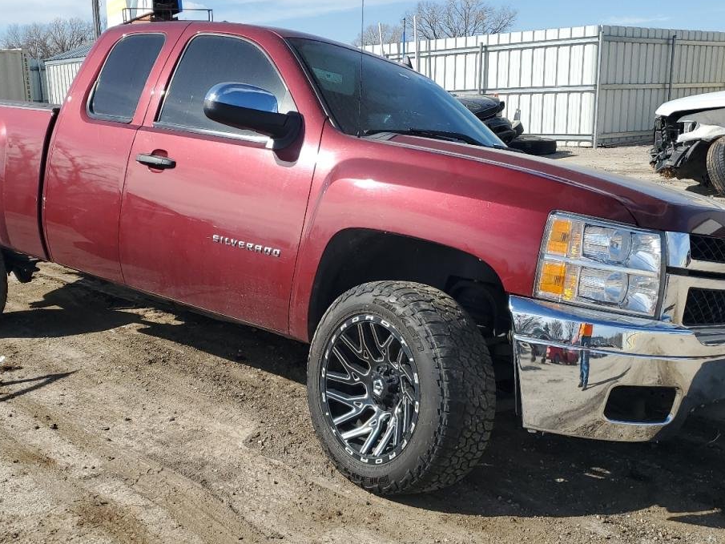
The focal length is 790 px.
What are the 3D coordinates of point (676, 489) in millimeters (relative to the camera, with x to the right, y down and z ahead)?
(1327, 921, 3421)

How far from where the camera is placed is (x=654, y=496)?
132 inches

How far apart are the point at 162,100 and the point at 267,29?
2.27 ft

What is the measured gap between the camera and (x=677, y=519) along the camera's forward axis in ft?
10.4

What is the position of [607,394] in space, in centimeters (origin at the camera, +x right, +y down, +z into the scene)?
(86, 43, 285)

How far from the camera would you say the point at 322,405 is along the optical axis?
11.0 feet

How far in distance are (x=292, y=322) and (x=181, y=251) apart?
72cm

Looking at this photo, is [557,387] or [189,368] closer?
[557,387]

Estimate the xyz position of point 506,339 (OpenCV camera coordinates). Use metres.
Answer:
(0.61, 0.29, 3.42)

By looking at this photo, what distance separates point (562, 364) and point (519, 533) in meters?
0.69

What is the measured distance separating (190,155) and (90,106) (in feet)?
3.30

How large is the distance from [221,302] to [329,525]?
130 cm

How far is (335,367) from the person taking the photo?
333 centimetres

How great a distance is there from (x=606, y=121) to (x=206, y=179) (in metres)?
17.3

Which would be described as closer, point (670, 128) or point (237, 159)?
point (237, 159)

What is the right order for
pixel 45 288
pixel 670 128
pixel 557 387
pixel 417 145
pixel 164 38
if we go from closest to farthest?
pixel 557 387, pixel 417 145, pixel 164 38, pixel 45 288, pixel 670 128

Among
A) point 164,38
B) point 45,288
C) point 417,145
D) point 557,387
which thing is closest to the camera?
point 557,387

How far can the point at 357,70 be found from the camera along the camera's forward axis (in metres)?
4.10

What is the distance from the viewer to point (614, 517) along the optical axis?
10.4 ft

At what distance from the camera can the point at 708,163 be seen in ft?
35.0

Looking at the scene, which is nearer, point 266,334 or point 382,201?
point 382,201

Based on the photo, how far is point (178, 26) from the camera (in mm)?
4263

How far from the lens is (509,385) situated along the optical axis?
344 cm
